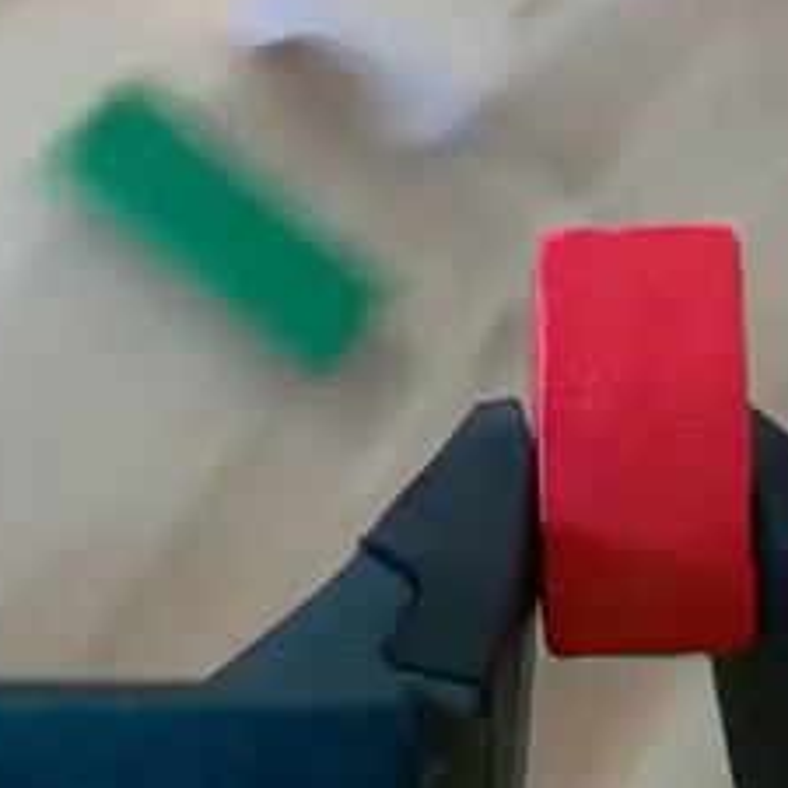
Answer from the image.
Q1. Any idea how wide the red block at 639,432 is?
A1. roughly 1.6 cm

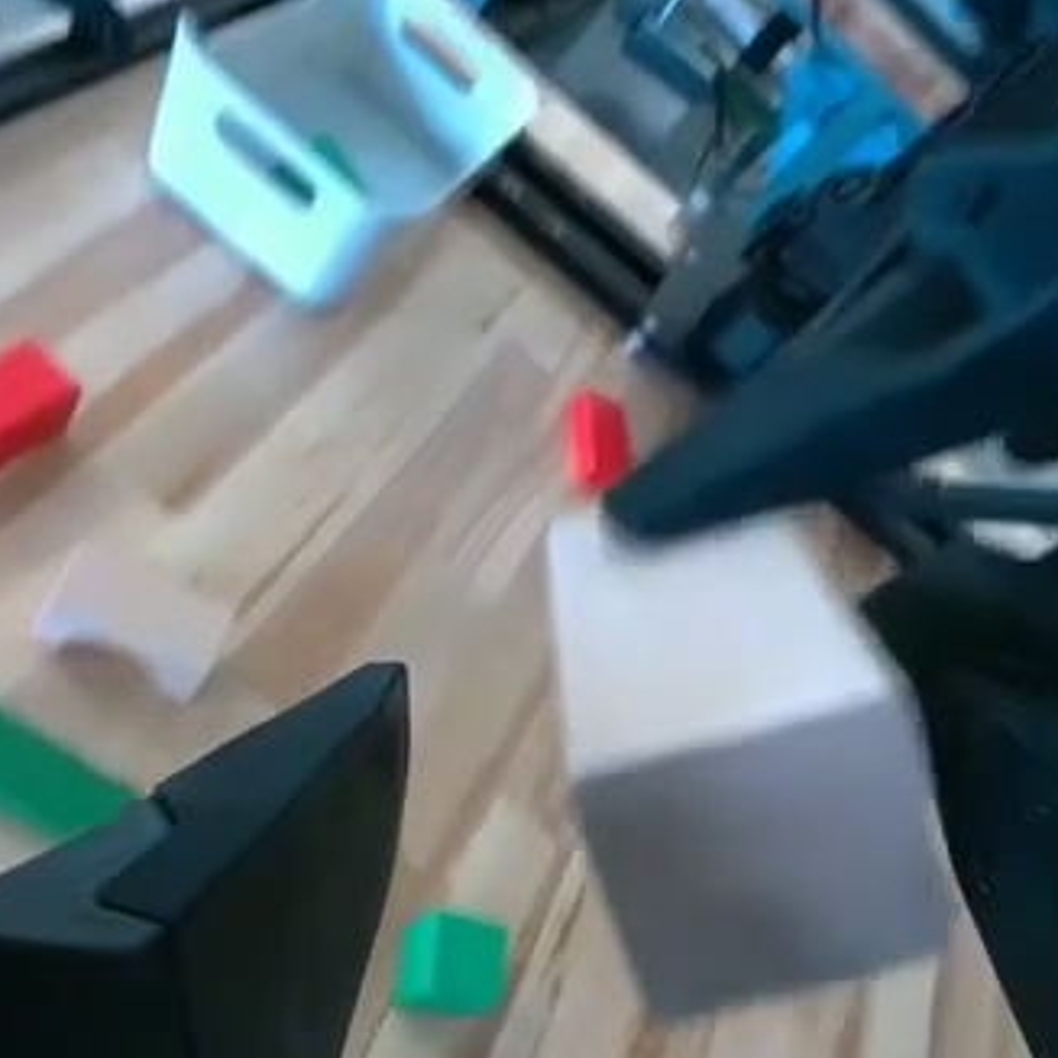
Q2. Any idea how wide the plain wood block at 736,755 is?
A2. roughly 3.0 cm

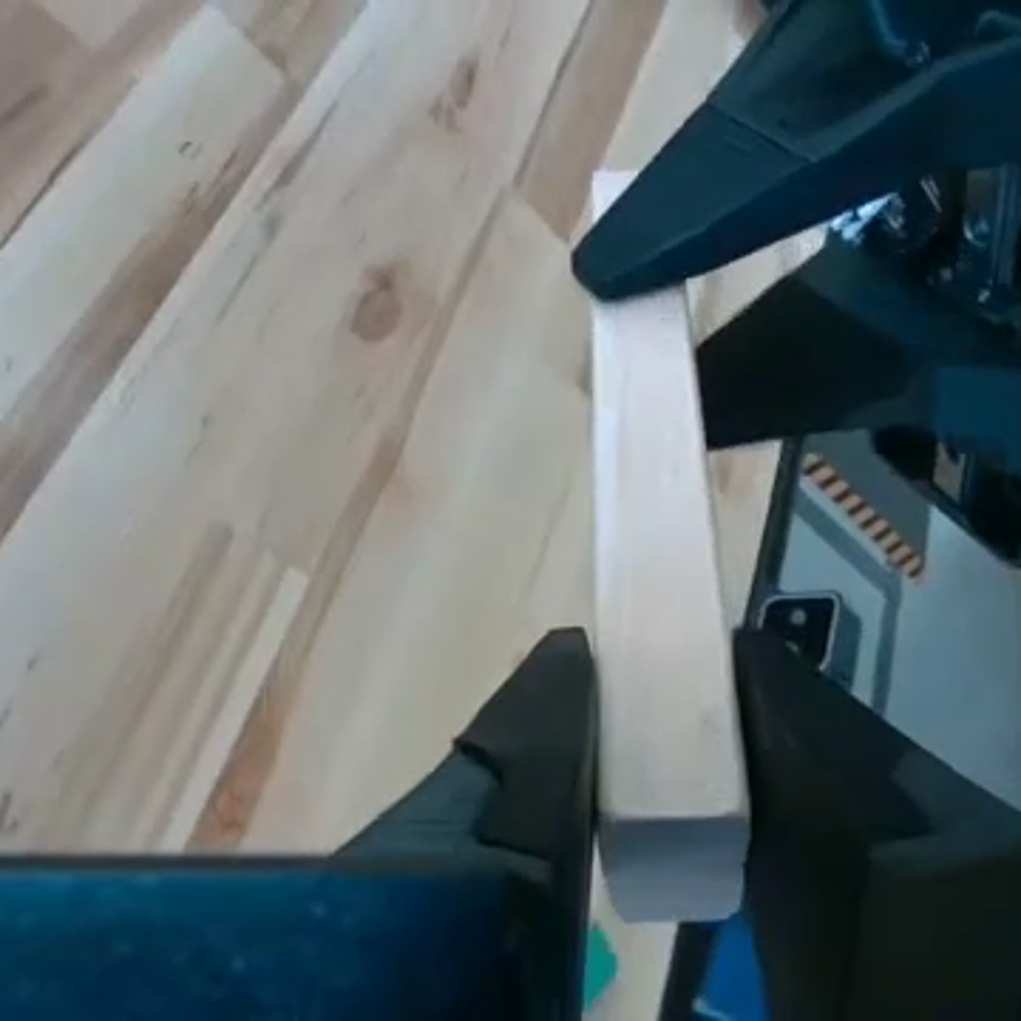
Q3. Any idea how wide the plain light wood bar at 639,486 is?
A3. roughly 1.4 cm

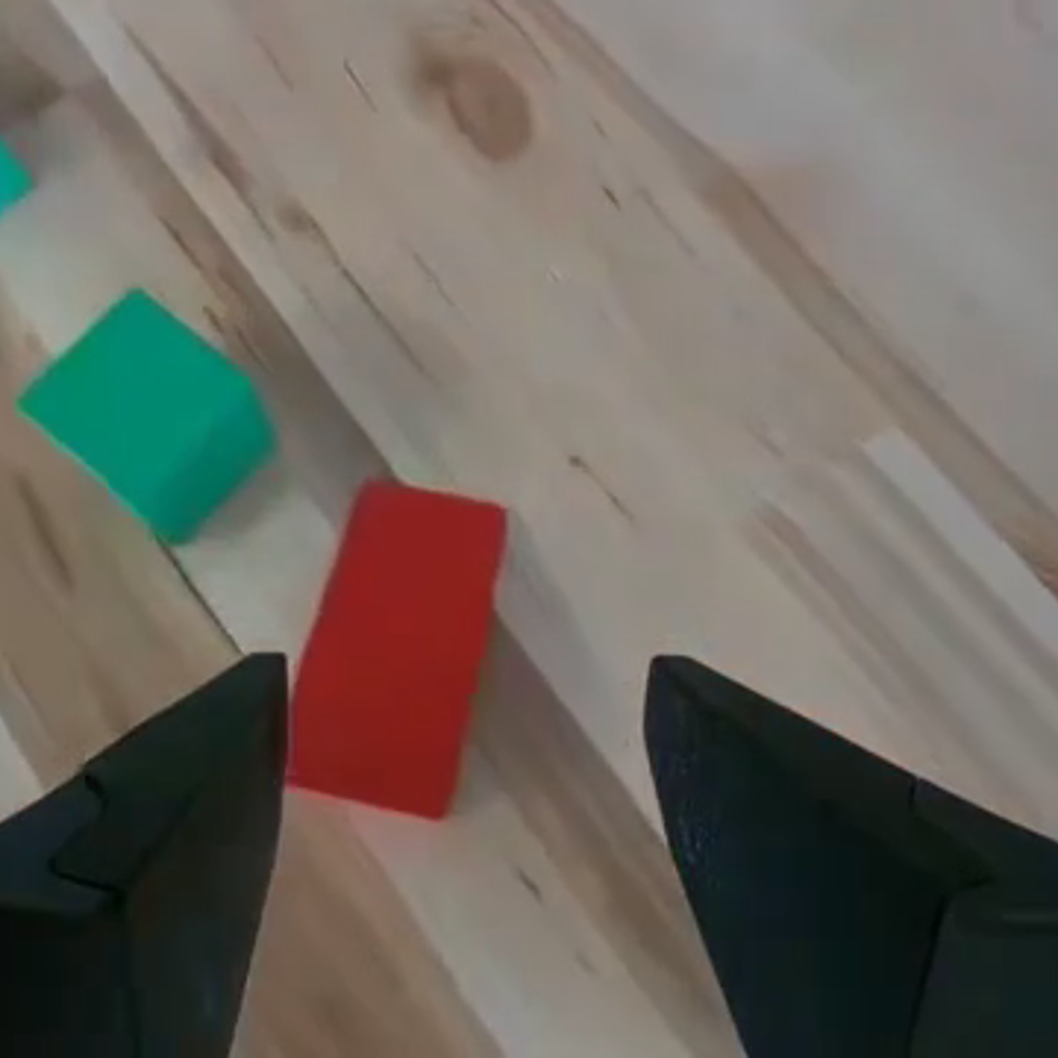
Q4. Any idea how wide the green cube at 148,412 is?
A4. roughly 4.0 cm

